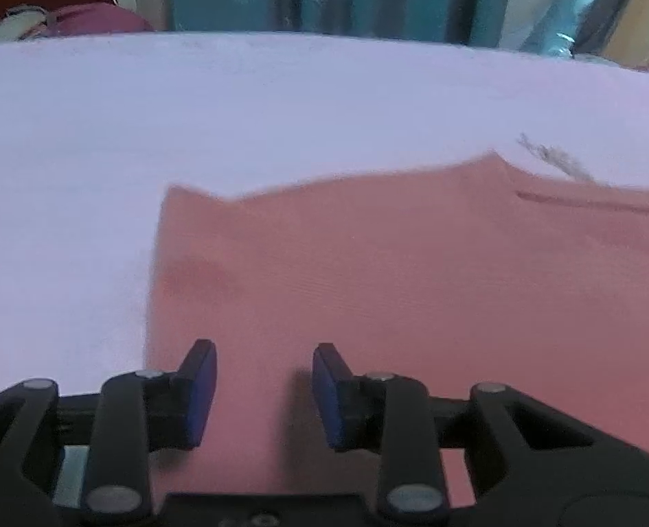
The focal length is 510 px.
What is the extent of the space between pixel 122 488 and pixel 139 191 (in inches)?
8.61

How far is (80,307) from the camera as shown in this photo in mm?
200

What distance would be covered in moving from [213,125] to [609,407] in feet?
0.885

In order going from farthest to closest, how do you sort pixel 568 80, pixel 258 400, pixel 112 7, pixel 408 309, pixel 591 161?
pixel 112 7, pixel 568 80, pixel 591 161, pixel 408 309, pixel 258 400

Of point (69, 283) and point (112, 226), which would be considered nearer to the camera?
point (69, 283)

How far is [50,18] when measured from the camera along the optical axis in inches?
41.66

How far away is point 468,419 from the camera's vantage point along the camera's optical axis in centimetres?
10.1

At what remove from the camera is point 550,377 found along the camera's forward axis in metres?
0.187

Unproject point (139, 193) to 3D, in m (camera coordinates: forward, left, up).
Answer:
(0.256, 0.097, 0.036)

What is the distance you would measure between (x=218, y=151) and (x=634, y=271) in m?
0.242

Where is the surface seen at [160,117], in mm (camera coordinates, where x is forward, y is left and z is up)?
(311, 106, 95)

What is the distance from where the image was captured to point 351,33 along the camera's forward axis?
1.192 meters

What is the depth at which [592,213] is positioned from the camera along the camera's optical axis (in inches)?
10.63

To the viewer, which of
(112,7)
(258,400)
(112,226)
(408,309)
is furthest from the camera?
(112,7)

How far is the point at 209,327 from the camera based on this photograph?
0.191 metres

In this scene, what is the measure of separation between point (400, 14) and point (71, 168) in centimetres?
110.4

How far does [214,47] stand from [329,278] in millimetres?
280

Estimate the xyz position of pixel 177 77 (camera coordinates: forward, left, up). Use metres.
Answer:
(0.355, 0.109, 0.140)

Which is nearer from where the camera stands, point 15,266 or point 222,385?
point 222,385

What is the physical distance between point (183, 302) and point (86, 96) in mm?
224

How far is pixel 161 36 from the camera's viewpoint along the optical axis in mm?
418

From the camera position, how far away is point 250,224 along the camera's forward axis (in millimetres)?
233
